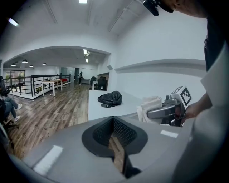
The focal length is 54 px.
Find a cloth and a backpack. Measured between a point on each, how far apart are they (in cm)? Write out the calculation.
Cloth: pixel (150, 107), depth ~ 16.2 cm
Backpack: pixel (110, 98), depth ~ 77.0 cm
Gap across the image ~ 17.1 cm
Depth gap = 77.0 - 16.2 = 60.8 cm
Straight-line distance = sqrt(gap across the image**2 + depth gap**2) = sqrt(17.1**2 + 60.8**2) = 63.2 cm
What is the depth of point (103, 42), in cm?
170.4
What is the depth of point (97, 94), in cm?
100.1
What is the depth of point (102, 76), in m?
4.259
